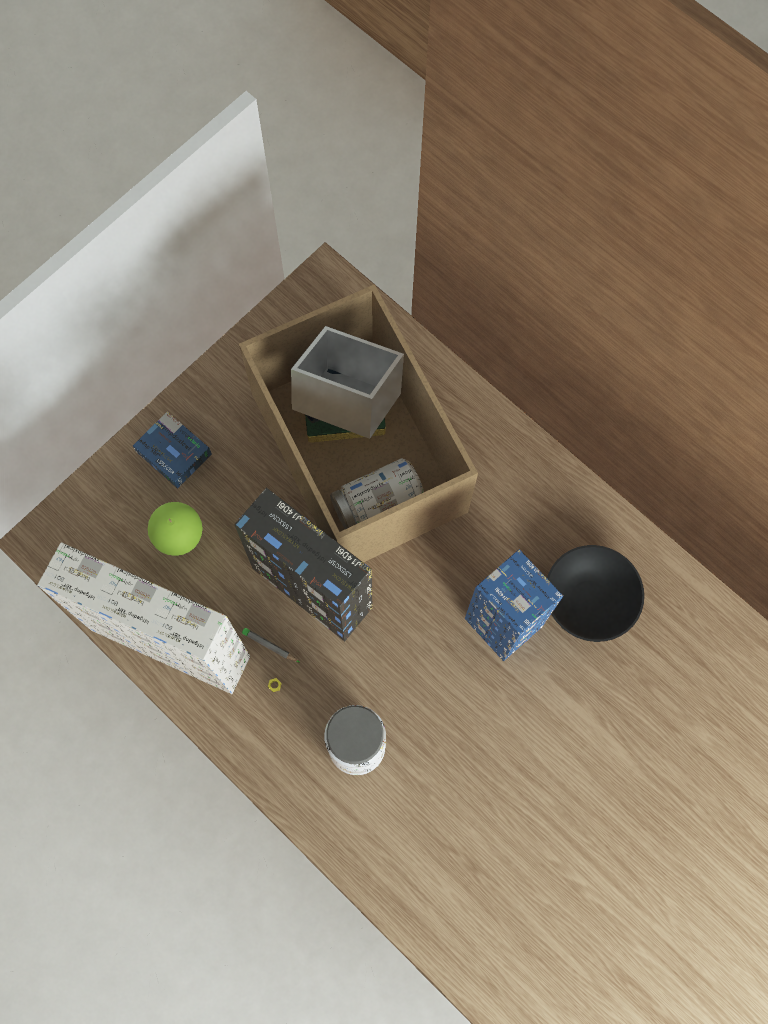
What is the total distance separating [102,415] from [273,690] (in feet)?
2.019

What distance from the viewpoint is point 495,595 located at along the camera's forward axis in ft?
4.585

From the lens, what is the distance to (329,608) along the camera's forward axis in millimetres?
1424

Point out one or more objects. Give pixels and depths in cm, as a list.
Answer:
- jar [376, 492]: 156.3 cm

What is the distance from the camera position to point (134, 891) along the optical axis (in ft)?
7.633

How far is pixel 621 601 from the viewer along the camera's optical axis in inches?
62.23

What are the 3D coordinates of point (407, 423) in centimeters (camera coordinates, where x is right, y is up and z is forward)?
(3.4, 12.8, 166.5)

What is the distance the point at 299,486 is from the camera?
1612 mm

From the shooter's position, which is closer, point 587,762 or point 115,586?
point 115,586

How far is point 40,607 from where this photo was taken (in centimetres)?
250.0

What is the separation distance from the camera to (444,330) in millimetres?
2294

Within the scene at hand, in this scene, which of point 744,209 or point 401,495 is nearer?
point 744,209

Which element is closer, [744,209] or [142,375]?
[744,209]

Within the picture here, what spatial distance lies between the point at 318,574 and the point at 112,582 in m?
0.240

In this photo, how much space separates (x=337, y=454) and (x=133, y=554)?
0.320 metres

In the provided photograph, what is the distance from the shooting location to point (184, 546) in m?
1.560

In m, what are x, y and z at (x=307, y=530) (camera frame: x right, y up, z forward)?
(-0.093, -0.022, 1.392)

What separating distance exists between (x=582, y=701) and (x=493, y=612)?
229 mm
